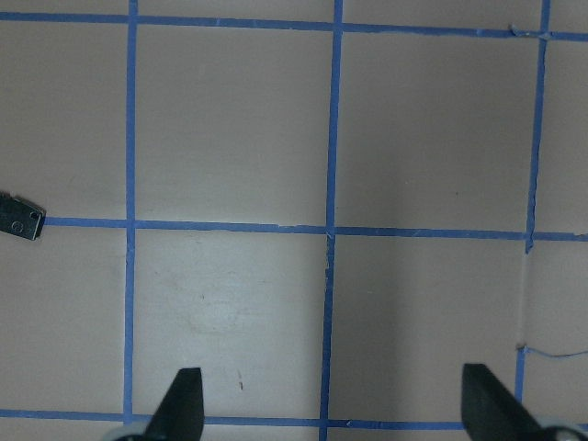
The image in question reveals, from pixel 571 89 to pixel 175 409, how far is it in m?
0.574

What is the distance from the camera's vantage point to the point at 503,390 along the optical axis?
125 millimetres

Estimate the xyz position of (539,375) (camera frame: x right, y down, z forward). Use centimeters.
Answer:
(30.3, 19.1, 53.0)

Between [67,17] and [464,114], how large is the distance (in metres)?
0.480

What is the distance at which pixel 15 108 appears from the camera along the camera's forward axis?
500 mm

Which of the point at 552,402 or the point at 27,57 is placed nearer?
the point at 27,57

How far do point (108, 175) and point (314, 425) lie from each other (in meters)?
0.396

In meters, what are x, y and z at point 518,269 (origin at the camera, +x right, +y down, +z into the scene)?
(0.272, 0.058, 0.521)

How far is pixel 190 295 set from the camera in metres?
0.517

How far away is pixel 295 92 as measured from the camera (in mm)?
504

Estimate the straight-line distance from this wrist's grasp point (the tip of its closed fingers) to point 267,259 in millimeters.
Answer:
359

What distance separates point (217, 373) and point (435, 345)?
0.890ft

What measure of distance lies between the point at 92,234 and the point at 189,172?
0.139 m

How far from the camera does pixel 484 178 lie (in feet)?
1.686

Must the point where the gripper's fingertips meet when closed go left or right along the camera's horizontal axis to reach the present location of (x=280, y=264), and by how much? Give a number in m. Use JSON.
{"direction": "left", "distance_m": 0.032}

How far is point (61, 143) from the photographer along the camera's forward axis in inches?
19.82

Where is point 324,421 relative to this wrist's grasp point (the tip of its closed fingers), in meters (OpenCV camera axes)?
(0.023, 0.190, 0.368)

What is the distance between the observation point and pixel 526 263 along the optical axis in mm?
521

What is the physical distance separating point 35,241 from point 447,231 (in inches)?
19.56

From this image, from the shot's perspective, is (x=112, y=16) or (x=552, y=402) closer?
(x=112, y=16)

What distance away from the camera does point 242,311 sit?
1.703 feet

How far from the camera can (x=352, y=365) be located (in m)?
0.525

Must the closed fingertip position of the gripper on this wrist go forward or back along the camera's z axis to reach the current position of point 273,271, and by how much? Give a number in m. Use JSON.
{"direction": "forward", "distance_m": 0.357}

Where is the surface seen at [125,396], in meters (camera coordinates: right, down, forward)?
(-0.210, 0.214, 0.523)
